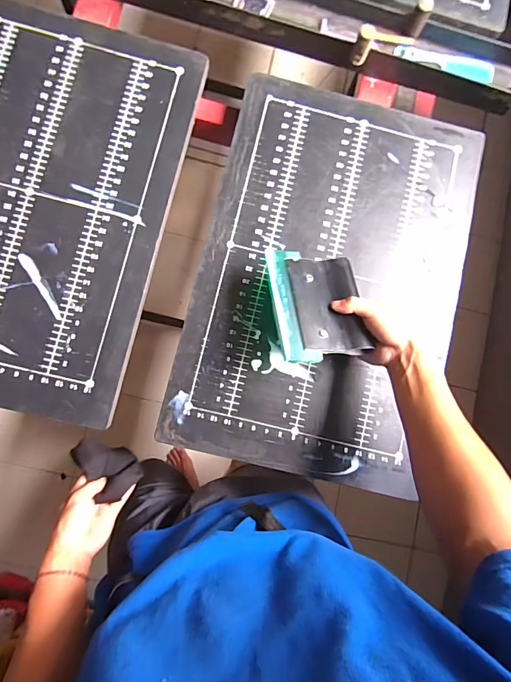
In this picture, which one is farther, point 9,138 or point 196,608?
point 9,138

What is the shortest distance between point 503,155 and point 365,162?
5.248 feet

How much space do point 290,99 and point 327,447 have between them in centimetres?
55.6

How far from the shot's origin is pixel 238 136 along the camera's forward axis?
0.622 m

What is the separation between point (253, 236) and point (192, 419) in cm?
29.0

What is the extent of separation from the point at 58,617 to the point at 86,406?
0.248 m

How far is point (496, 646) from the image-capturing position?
268 millimetres

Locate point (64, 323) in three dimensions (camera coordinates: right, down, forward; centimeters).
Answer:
(-27.4, -2.5, 56.0)

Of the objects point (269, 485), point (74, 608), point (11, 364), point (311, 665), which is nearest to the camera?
point (311, 665)

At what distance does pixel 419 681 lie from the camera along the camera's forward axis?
238 mm

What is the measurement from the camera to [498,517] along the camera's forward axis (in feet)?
1.230

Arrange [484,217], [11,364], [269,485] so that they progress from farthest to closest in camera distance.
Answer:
1. [484,217]
2. [269,485]
3. [11,364]

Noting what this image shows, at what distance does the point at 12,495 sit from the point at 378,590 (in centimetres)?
154.6

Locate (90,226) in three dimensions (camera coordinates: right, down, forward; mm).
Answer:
(-245, -170, 580)

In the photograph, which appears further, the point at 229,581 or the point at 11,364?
the point at 11,364

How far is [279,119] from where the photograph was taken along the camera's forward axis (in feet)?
2.066

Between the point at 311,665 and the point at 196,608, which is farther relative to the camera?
the point at 196,608

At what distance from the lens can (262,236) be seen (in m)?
0.603

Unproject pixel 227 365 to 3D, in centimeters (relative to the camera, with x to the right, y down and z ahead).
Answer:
(-4.1, 3.6, 57.8)

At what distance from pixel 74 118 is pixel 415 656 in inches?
29.62

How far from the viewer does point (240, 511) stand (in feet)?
1.755

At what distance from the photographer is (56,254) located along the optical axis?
0.571 m

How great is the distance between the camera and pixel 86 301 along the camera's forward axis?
569 millimetres
